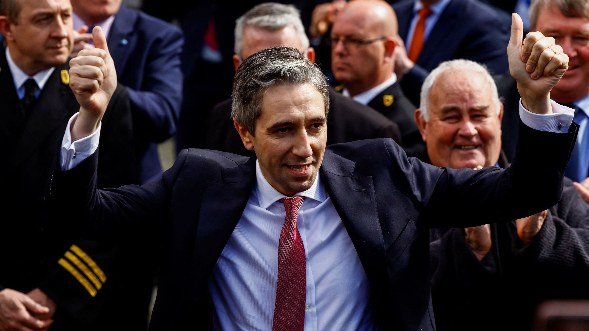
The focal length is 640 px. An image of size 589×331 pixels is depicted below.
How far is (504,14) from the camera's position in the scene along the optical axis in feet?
18.7

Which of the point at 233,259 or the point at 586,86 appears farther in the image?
the point at 586,86

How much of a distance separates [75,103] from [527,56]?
2.41m

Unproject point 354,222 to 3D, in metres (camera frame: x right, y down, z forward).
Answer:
(0.23, 0.22, 2.49)

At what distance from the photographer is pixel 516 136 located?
3.84 meters

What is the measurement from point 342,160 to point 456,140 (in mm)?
1053

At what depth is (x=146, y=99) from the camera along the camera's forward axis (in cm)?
412

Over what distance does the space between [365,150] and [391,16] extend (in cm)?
224

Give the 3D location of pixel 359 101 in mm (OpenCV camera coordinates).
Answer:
(456, -449, 4508)

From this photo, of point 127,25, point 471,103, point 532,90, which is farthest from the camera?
point 127,25

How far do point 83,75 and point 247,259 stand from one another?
94cm

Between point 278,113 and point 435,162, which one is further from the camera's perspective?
point 435,162

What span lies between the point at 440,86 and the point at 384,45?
106cm

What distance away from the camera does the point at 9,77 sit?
3.60 meters

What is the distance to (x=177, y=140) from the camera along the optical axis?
5816 mm

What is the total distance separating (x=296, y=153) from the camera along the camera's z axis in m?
2.50

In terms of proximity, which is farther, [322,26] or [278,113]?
[322,26]

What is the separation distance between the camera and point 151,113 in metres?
4.12

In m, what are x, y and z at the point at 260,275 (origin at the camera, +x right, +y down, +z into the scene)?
(-0.13, 0.44, 2.55)

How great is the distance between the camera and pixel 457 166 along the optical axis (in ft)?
11.4

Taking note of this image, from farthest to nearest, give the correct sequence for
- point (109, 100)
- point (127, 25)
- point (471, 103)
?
point (127, 25) → point (471, 103) → point (109, 100)

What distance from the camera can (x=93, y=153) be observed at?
2406mm

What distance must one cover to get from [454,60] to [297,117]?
6.36 ft
